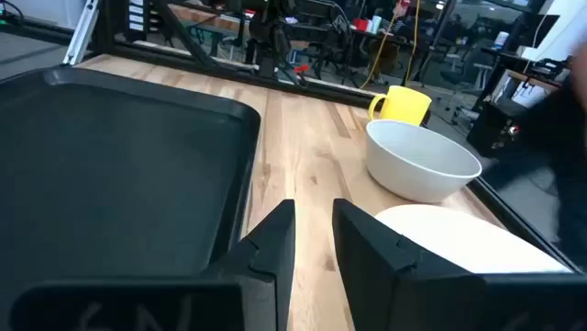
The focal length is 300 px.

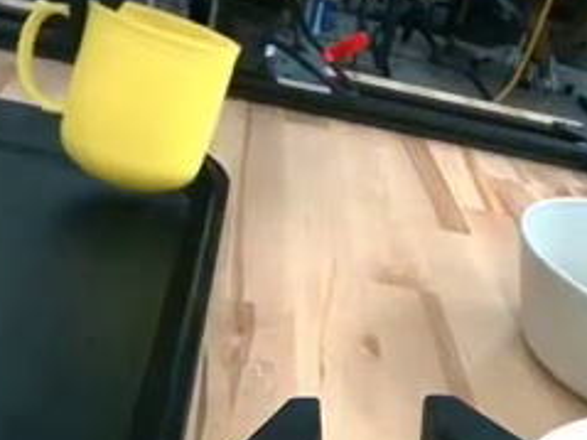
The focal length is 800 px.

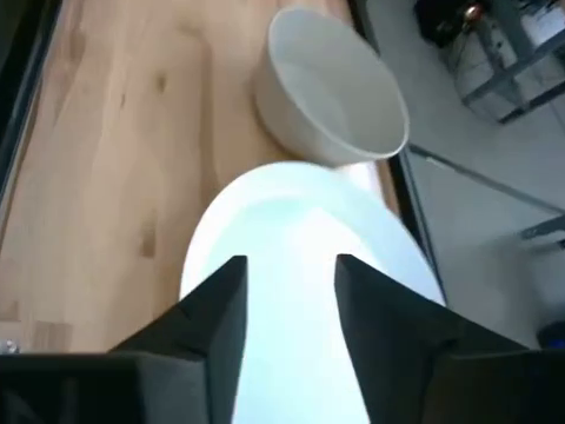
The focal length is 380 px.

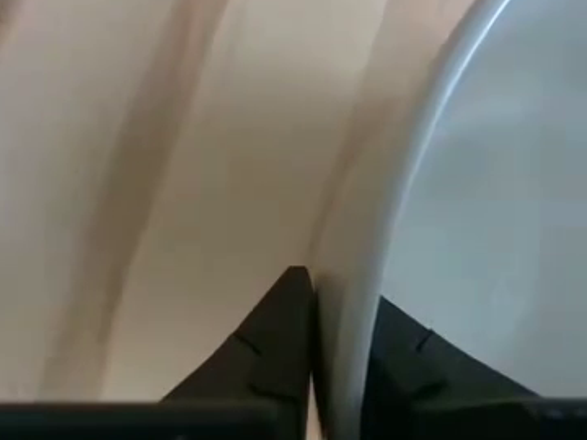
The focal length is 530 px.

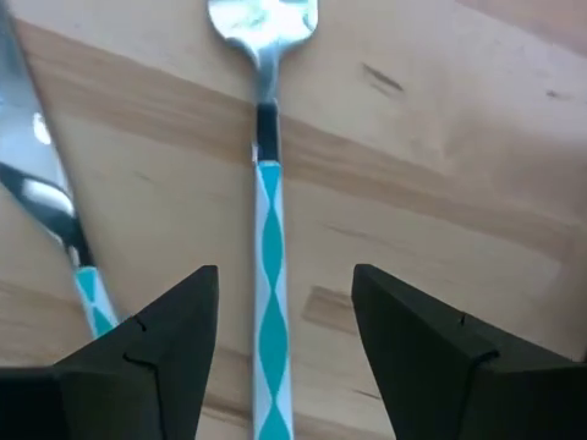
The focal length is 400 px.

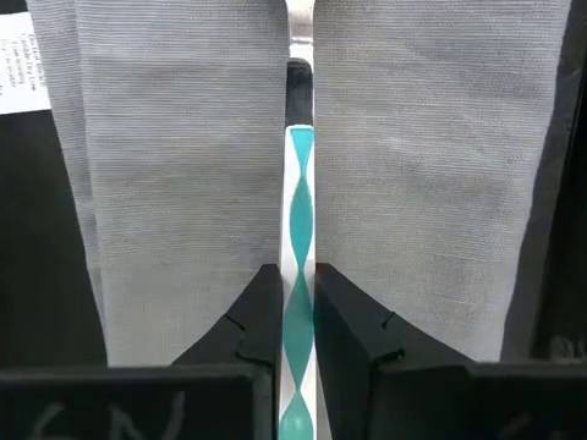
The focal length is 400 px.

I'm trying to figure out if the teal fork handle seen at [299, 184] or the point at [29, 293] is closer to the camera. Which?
The teal fork handle seen at [299, 184].
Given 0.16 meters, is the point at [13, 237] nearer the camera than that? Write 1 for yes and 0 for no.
1
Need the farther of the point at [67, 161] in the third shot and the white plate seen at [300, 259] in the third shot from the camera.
The white plate seen at [300, 259] in the third shot.
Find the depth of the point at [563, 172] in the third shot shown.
4.05 meters.
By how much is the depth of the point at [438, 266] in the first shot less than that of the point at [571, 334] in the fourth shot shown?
0.09 meters.
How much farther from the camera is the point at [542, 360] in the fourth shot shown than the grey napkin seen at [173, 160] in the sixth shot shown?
0.04 meters.
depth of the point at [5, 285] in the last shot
0.12 meters.
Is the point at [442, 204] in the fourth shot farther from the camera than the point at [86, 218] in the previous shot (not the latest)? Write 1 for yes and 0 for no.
1
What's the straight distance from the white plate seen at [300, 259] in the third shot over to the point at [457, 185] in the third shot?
2.60 meters.
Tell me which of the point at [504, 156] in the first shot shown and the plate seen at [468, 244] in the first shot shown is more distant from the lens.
The point at [504, 156] in the first shot shown.
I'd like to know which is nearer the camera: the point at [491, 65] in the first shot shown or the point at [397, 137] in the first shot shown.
The point at [397, 137] in the first shot shown.
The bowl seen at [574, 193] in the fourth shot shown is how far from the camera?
0.15 meters.
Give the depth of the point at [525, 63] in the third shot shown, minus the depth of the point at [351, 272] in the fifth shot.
2.88 meters.
